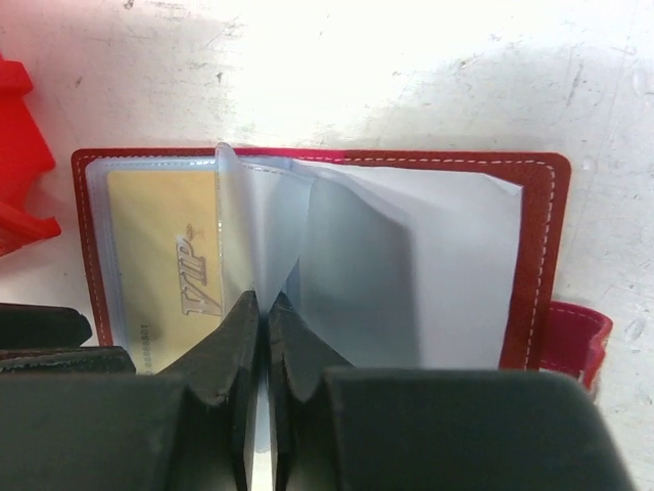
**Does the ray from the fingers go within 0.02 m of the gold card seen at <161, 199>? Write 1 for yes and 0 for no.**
0

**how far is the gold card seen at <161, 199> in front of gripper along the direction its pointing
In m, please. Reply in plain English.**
The gold card seen at <161, 199> is 0.031 m ahead.

